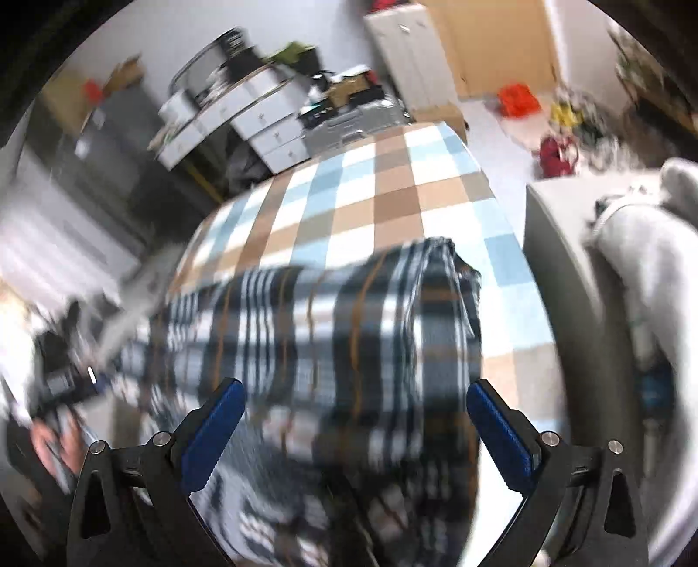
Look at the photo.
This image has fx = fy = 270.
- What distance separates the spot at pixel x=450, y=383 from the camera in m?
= 0.185
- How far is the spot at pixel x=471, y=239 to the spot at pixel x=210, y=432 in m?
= 0.282
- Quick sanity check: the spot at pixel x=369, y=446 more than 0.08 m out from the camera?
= yes
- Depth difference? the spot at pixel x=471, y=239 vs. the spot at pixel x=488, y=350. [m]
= 0.058
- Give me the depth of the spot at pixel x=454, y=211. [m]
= 0.295
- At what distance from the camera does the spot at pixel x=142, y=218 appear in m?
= 1.671
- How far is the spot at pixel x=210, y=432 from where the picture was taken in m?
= 0.073
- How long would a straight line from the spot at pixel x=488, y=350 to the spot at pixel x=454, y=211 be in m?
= 0.173
